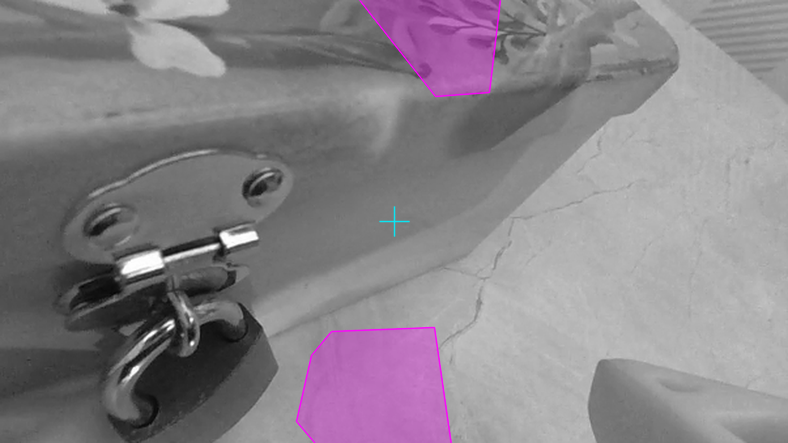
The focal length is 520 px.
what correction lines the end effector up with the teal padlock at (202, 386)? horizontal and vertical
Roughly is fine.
26 millimeters to the left; 14 millimeters up
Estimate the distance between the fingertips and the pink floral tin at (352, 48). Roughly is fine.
about 61 millimeters
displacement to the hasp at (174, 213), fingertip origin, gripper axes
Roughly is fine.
22 millimeters to the left; 46 millimeters up; 18 millimeters back
